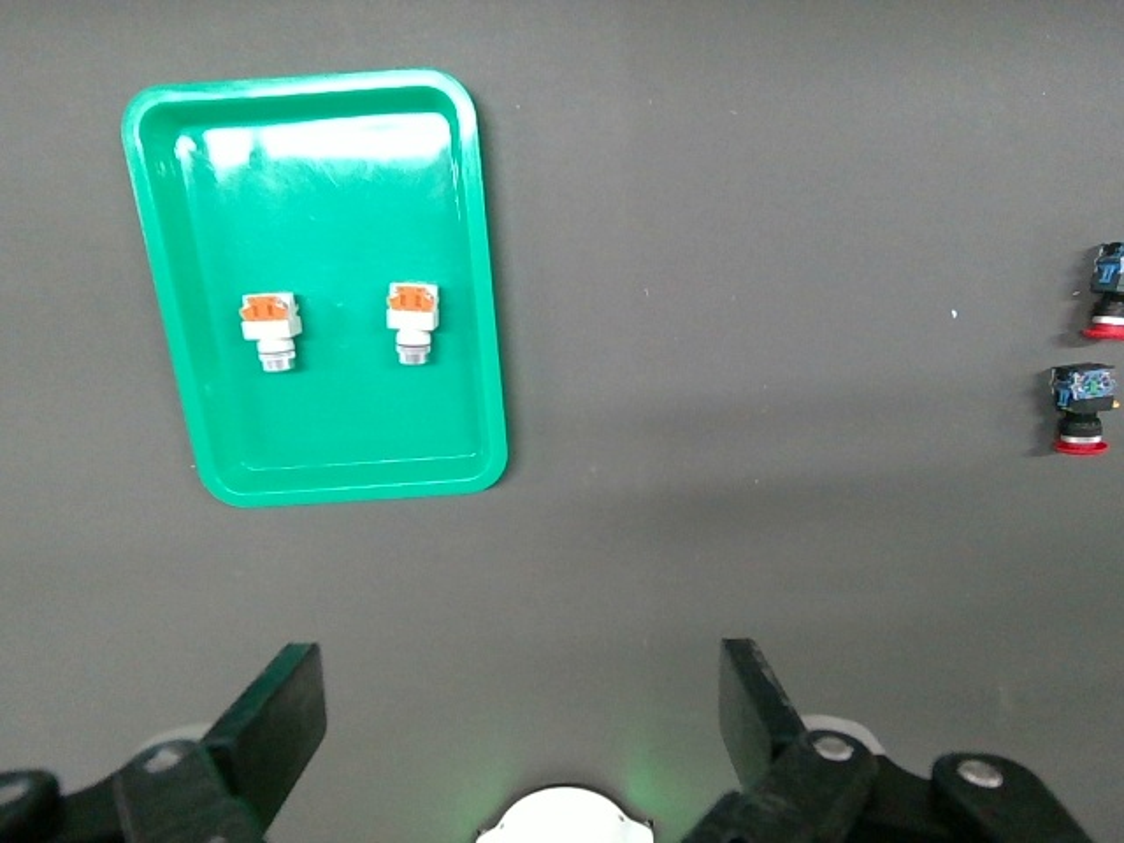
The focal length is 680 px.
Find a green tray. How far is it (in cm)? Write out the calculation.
Pixel: (322, 188)
Opposite edges: (295, 79), (334, 500)
Size in pixels = √((334 - 295)² + (500 - 79)²) = 423 px
True size ≈ 33.0 cm
Distance from the camera = focal length · true size / size in pixels = 680 · 33.0 / 423 = 53.0 cm
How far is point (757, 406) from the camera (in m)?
0.59
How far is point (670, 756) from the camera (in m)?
0.70
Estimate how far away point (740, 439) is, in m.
0.60
